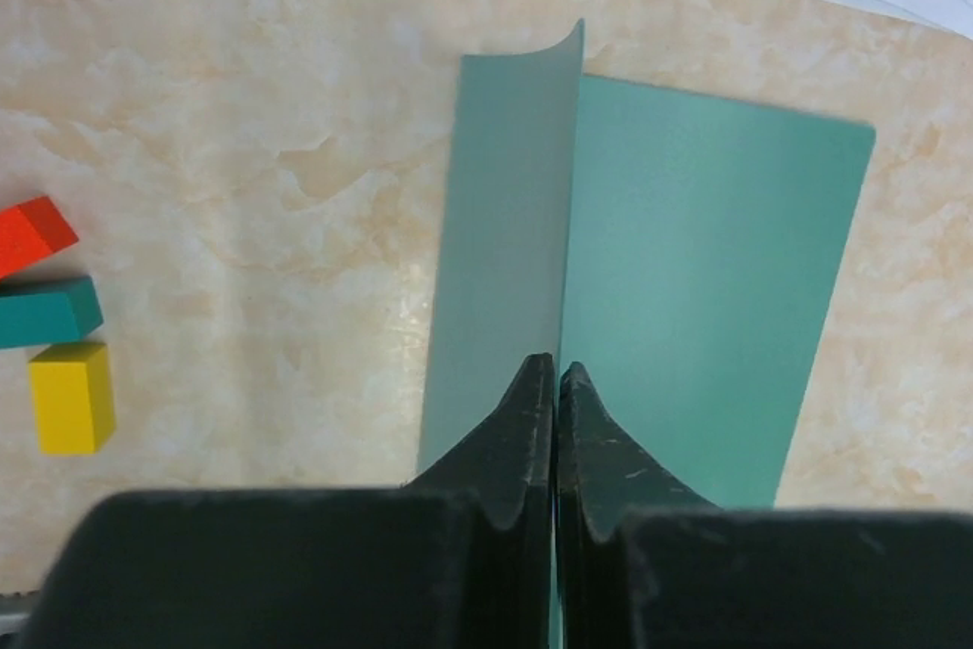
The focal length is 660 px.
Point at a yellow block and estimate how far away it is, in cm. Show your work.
Position in the image: (68, 368)
Opposite edges: (66, 343), (79, 454)
Size in pixels = sqrt((79 - 66)^2 + (454 - 343)^2) = 112 px
Physical size: about 5.6 cm
Distance from the camera = focal length * physical size / size in pixels = 660 * 5.6 / 112 = 33.0 cm
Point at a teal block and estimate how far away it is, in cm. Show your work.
Position in the image: (32, 315)
Opposite edges: (22, 285), (28, 345)
Size in pixels = sqrt((28 - 22)^2 + (345 - 285)^2) = 60 px
Physical size: about 2.9 cm
Distance from the camera = focal length * physical size / size in pixels = 660 * 2.9 / 60 = 31.9 cm
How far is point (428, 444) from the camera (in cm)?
38.5
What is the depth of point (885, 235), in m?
0.406
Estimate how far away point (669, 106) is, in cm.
35.4
